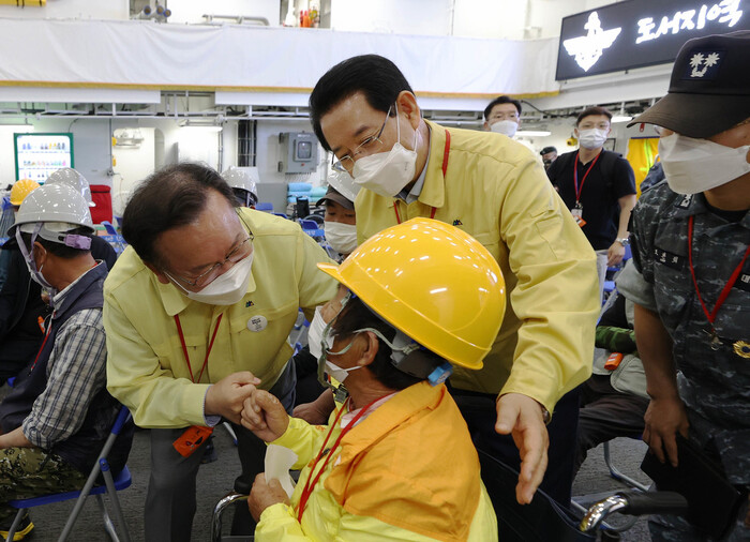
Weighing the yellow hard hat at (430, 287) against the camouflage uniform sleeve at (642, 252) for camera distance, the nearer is the yellow hard hat.
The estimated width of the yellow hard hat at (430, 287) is 0.234 m.
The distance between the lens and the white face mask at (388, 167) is 1.259 m.
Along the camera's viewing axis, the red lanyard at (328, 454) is 1.103 m out.
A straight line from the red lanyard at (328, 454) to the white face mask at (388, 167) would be 0.505 m long.
